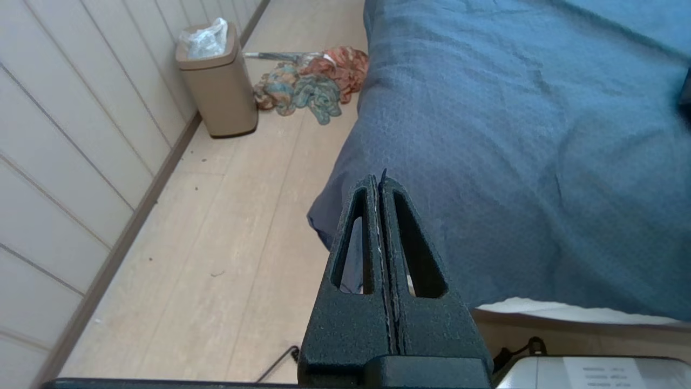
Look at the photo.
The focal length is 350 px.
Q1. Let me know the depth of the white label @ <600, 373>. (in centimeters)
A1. 51.3

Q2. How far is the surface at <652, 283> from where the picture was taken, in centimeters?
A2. 36.8

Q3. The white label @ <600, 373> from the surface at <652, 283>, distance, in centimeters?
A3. 22.7

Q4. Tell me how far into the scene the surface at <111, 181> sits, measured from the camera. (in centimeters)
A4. 100.1

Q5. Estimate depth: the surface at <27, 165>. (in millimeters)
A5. 774

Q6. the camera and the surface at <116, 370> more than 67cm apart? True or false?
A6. true

